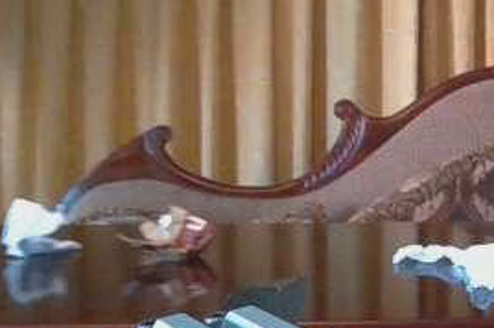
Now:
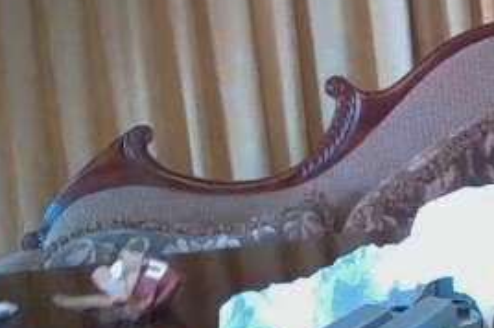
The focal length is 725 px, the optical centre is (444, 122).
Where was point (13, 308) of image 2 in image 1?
[78, 245]
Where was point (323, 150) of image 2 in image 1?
[326, 165]
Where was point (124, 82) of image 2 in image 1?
[148, 85]
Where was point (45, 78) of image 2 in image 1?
[76, 74]
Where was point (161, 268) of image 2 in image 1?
[200, 223]
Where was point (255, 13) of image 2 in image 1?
[276, 35]
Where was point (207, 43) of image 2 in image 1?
[229, 58]
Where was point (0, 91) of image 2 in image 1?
[33, 81]
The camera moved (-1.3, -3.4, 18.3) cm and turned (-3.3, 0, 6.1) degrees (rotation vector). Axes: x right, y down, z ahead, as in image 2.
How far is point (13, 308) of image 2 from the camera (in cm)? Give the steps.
Match in image 1: (78, 245)
Lens distortion: small
Without the rotation = (78, 245) rotated by (3.3, 0, -6.1) degrees = (94, 240)
Parallax in x = 94 − 13 = 81 px
Pixels from centre = 94 − 444 = -350 px
Depth = (focal length × move right − pixels from centre × move ahead) ÷ parallax = (725 × (-1.3) − (-350) × 18.3) ÷ 81 = (-942.5 − (-6405)) ÷ 81 = 5462.5 ÷ 81 = 67.4 cm
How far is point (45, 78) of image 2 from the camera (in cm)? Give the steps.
Match in image 1: (76, 74)
Lens distortion: small
Without the rotation = (76, 74) rotated by (3.3, 0, -6.1) degrees = (69, 72)
Parallax in x = 69 − 45 = 24 px
Pixels from centre = 69 − 444 = -375 px
Depth = (focal length × move right − pixels from centre × move ahead) ÷ parallax = (725 × (-1.3) − (-375) × 18.3) ÷ 24 = (-942.5 − (-6862.5)) ÷ 24 = 5920 ÷ 24 = 246.7 cm
